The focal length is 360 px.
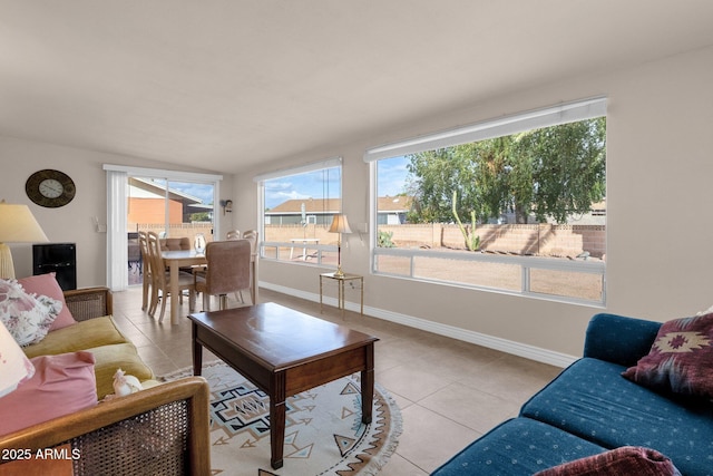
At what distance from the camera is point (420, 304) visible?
3920 millimetres

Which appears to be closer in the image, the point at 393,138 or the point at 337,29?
the point at 337,29

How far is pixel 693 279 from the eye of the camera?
7.57 ft

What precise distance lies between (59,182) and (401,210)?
218 inches

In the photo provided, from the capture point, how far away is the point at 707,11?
1.91 m

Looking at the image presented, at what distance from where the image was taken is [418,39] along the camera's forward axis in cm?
233

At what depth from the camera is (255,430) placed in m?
1.96

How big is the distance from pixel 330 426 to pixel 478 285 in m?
2.08

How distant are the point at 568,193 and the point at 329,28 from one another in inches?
87.5

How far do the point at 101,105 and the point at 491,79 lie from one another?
396cm

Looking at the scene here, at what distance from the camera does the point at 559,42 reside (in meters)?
2.28

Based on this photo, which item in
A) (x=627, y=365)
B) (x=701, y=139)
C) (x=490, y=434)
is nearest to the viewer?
(x=490, y=434)

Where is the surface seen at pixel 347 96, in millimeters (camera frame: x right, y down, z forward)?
(-87, -1300, 3320)

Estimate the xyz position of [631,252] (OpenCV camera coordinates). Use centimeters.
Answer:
(195, 10, 256)

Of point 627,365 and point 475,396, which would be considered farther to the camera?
point 475,396

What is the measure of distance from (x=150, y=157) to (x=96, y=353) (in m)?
5.48

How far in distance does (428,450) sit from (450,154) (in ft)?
9.14

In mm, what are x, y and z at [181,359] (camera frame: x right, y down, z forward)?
(-1449, 1003, 2984)

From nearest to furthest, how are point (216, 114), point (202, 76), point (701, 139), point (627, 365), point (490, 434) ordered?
1. point (490, 434)
2. point (627, 365)
3. point (701, 139)
4. point (202, 76)
5. point (216, 114)

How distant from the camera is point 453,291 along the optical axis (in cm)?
361

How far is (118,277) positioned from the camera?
6.19m

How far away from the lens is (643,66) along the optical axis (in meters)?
2.48

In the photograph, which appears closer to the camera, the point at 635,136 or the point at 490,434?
the point at 490,434
